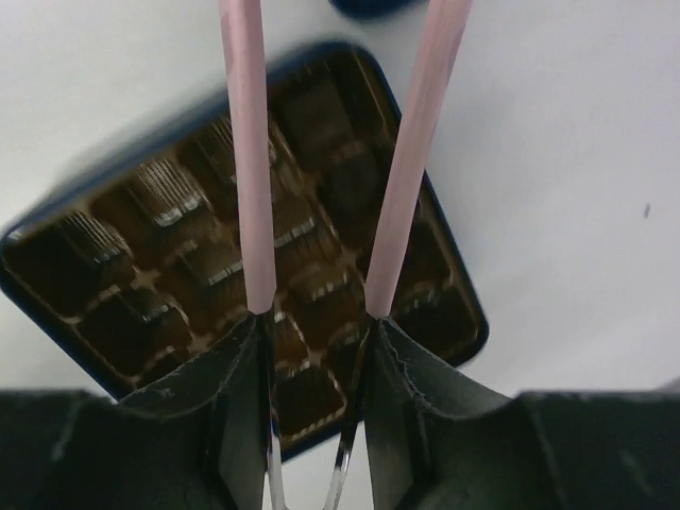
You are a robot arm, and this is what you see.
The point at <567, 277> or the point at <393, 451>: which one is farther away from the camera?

The point at <567, 277>.

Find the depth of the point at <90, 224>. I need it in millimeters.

Approx. 228 mm.

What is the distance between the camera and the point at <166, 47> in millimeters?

Approx. 213 mm.

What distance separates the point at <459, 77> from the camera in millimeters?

Approx. 250 mm.

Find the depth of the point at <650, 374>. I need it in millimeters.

Approx. 392 mm.

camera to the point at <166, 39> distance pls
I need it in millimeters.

Approx. 211 mm.

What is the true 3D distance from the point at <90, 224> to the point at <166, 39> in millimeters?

Approx. 98 mm.

